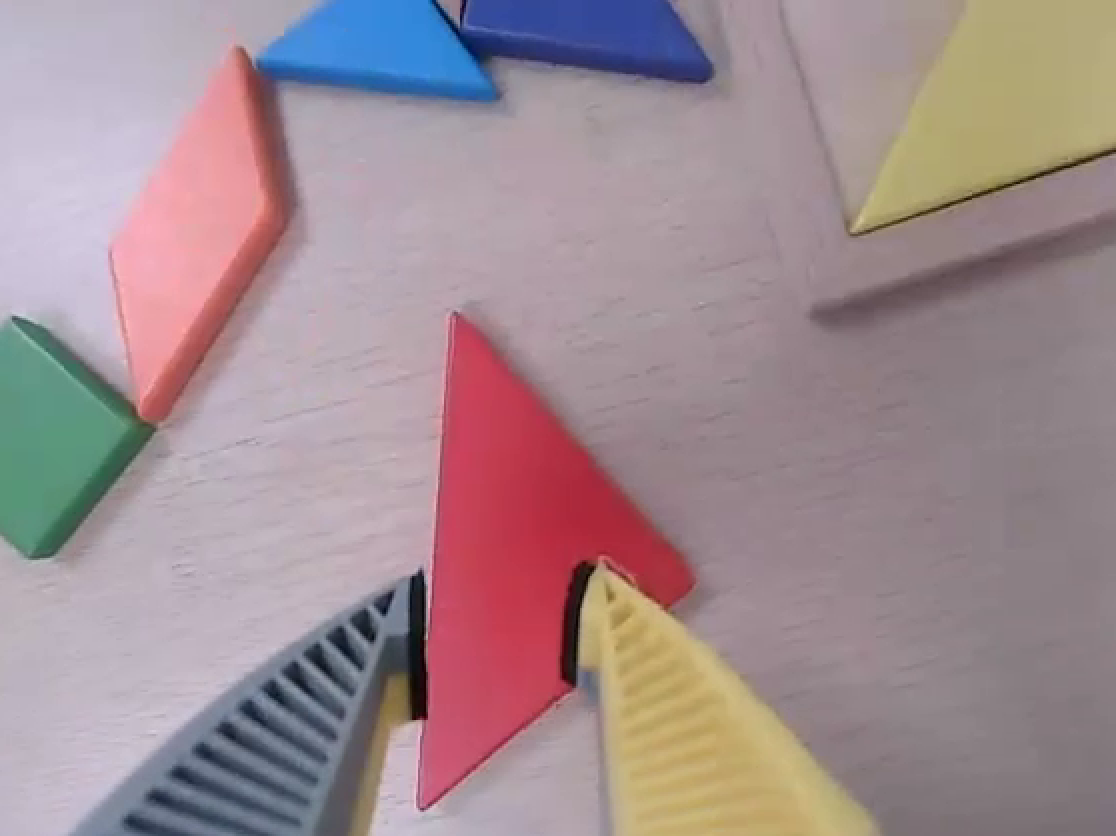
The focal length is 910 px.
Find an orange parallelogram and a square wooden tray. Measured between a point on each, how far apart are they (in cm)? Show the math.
Orange parallelogram: pixel (195, 221), depth ~ 17.7 cm
Square wooden tray: pixel (895, 271), depth ~ 16.2 cm
Offset in the image plane ~ 12.9 cm
Depth offset = 17.7 - 16.2 = 1.5 cm
Straight-line distance = sqrt(offset in the image plane**2 + depth offset**2) = sqrt(12.9**2 + 1.5**2) = 13.0 cm
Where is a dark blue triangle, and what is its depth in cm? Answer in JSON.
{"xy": [595, 33], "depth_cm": 17.0}
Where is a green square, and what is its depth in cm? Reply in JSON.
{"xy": [29, 435], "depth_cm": 17.9}
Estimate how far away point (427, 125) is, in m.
0.179
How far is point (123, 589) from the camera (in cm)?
18.5
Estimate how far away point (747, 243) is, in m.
0.172
